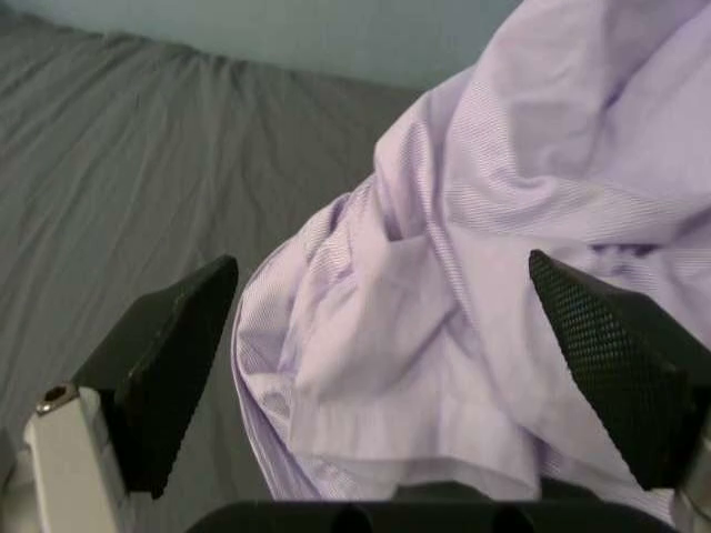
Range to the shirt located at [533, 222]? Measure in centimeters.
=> 26.3
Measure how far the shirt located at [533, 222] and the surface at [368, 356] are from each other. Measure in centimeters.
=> 14.2
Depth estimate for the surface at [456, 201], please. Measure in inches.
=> 11.3
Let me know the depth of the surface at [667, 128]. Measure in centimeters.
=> 28.1
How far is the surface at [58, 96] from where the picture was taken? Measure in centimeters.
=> 68.4
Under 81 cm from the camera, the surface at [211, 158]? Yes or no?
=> Yes
